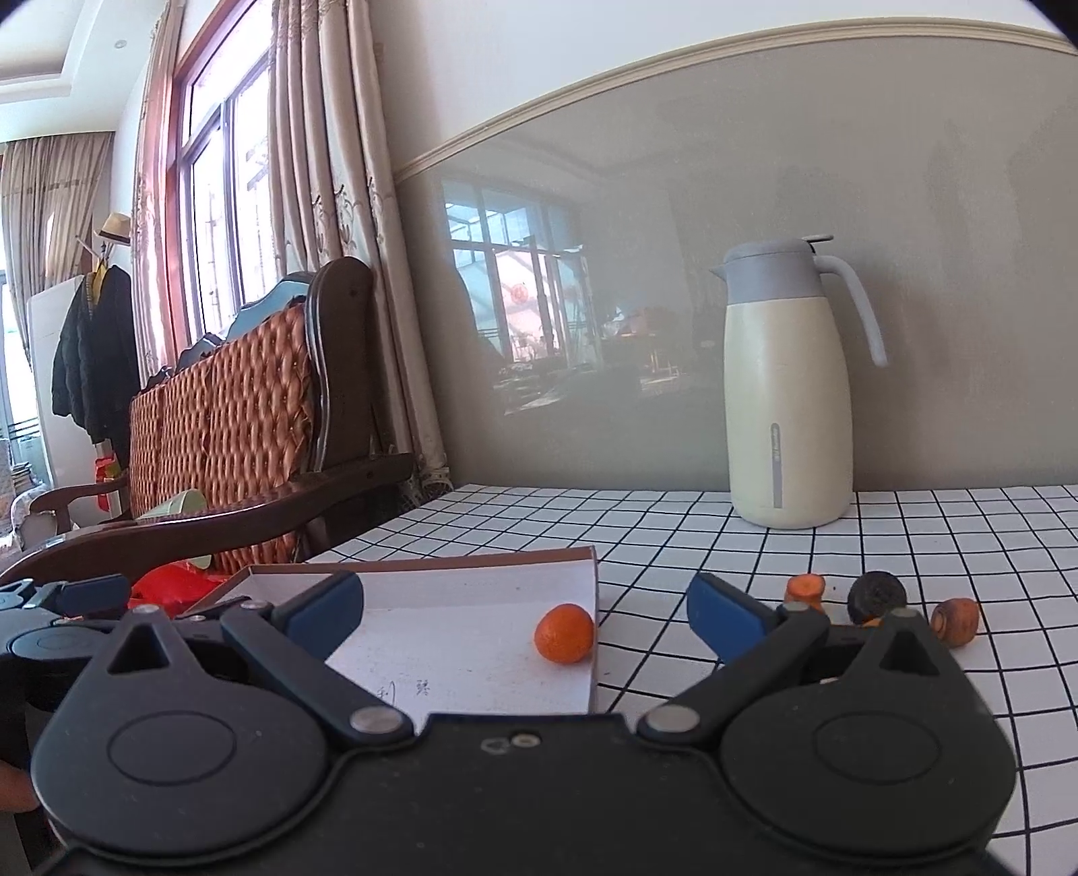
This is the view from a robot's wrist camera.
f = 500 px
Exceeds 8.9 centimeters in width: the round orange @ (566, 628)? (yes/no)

No.

